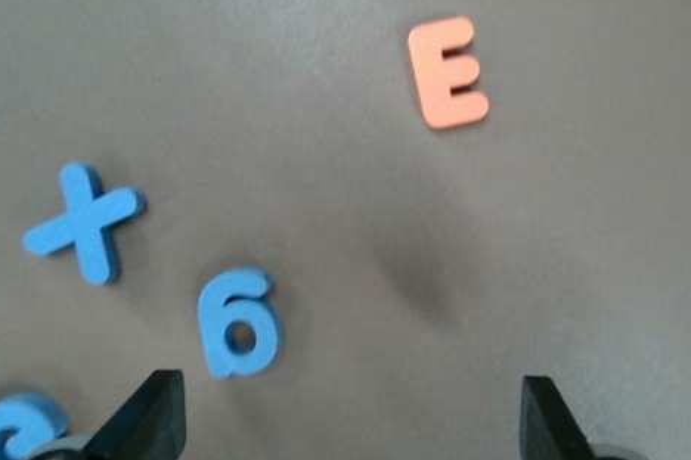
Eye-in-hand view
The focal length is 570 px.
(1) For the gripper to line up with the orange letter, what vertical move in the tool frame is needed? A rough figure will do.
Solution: 4 inches up
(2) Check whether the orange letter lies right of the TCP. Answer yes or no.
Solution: yes
